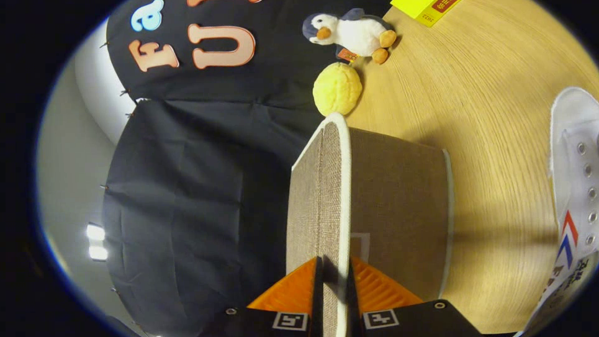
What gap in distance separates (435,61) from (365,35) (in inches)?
7.58

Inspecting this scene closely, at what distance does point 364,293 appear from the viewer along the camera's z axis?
0.086m

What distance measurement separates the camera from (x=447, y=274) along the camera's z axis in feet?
0.569

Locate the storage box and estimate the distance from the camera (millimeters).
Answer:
(398,205), 170 millimeters

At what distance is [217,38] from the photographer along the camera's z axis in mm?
636

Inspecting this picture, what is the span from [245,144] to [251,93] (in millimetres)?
337

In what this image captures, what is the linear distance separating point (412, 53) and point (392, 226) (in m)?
0.376

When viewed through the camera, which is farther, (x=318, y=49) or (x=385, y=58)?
(x=318, y=49)

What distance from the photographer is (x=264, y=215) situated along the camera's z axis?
39.86 inches

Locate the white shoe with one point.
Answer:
[587,173]

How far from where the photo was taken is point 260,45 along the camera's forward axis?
707 millimetres

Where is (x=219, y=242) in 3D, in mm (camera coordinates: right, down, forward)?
(-428, 427, 937)

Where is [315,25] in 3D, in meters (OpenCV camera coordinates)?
(0.020, -0.382, 0.358)

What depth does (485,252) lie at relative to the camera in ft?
0.435

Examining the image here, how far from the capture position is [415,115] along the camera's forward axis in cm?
29.6

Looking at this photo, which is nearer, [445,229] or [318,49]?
[445,229]

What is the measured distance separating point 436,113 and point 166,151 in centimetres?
128.5

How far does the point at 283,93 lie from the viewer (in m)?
1.058

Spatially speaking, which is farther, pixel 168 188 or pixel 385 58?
pixel 168 188
